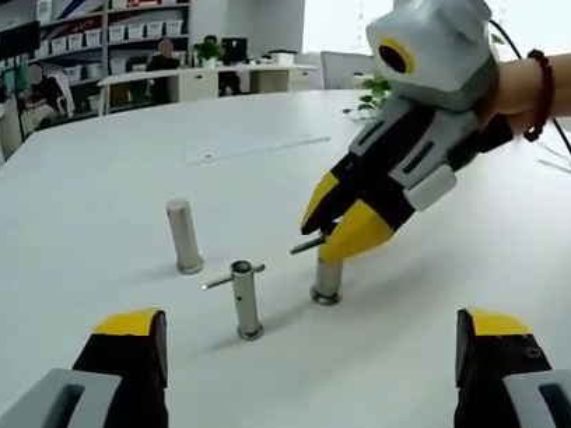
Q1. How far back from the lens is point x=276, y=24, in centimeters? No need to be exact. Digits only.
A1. 457

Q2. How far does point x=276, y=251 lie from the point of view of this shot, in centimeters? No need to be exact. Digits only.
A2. 28

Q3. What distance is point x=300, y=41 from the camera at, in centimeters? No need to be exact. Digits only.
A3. 417

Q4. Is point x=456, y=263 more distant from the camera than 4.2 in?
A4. Yes.

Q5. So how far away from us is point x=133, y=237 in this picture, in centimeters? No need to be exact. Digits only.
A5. 29

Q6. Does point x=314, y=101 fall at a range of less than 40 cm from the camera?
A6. No.

